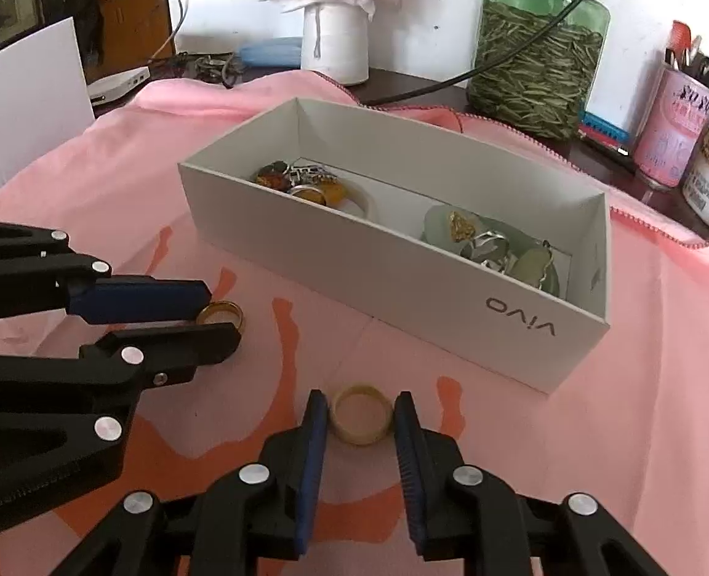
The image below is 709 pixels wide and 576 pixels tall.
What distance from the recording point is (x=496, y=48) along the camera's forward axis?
0.27m

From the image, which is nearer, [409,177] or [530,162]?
[530,162]

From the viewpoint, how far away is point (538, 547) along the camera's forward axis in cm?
6.0

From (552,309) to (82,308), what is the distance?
0.16 m

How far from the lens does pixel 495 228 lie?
0.18 metres

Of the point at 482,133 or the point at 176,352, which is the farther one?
the point at 482,133

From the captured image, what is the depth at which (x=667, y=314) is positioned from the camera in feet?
0.52

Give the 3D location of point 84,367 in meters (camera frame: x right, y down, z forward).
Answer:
(-0.072, 0.020, 0.080)

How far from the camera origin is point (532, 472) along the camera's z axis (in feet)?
0.36

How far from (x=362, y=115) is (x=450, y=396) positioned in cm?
15.5

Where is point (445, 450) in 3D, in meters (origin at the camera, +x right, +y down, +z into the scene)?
(0.023, 0.041, 0.088)

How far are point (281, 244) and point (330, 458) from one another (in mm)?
86

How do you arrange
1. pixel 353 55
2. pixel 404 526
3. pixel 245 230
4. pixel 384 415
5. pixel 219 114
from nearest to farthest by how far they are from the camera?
pixel 404 526 < pixel 384 415 < pixel 245 230 < pixel 219 114 < pixel 353 55

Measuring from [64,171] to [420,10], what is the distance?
1.320 feet

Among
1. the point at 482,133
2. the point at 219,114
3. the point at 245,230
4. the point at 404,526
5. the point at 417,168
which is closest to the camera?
the point at 404,526

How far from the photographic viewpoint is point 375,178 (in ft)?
0.72

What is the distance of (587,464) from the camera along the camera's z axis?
4.33 inches

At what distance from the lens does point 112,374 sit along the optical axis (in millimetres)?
85

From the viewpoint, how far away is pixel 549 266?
15.1cm

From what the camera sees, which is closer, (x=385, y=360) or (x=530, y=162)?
(x=385, y=360)

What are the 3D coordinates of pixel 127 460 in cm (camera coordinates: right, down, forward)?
(-8.4, 6.1, 10.9)
